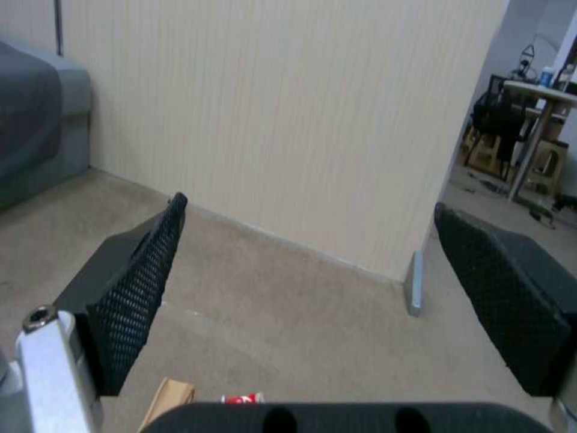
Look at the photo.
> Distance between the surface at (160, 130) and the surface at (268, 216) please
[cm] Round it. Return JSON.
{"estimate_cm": 45}
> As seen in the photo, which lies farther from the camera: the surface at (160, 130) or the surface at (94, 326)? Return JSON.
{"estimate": "surface at (160, 130)"}
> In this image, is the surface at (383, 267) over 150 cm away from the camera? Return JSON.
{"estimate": false}
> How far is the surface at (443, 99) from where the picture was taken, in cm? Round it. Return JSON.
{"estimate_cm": 89}
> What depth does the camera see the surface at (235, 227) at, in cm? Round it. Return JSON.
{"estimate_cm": 107}
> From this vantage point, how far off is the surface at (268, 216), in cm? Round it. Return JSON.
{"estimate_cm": 107}
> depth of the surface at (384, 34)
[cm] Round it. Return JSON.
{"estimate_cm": 86}
